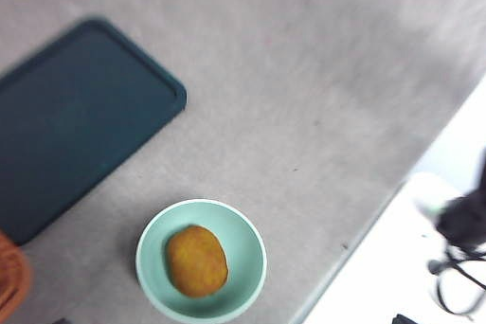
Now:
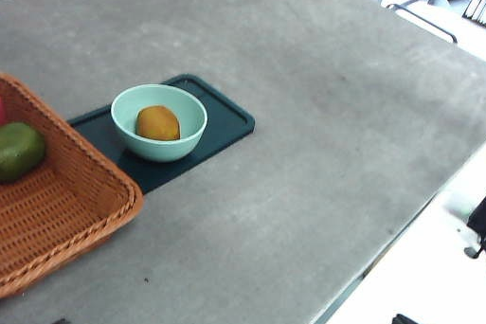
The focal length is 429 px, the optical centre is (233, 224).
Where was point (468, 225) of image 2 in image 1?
[436, 228]
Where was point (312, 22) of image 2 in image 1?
out of view
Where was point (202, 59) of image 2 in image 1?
out of view
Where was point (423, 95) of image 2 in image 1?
[408, 20]
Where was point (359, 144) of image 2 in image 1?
[319, 114]
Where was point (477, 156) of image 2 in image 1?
[461, 116]
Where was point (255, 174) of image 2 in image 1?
[187, 179]
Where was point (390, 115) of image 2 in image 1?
[363, 59]
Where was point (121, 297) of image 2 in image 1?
out of view
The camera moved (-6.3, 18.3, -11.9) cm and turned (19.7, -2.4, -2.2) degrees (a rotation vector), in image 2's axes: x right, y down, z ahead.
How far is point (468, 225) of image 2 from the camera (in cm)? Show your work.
In image 1: (436, 228)
Lens distortion: small
Without the rotation = (436, 228) rotated by (-19.7, 2.4, 2.2) degrees = (470, 393)
Parallax in y = 393 − 225 = 168 px
Pixels from centre = 393 − 224 = 169 px
Depth = (focal length × move down − pixels from centre × move ahead) ÷ parallax = (429 × 18.3 − 169 × (-11.9)) ÷ 168 = (7850.7 − (-2011.1)) ÷ 168 = 9861.8 ÷ 168 = 58.7 cm
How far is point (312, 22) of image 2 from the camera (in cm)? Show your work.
In image 1: out of view, so can't triangulate
Estimated depth ≈ 92.7 cm
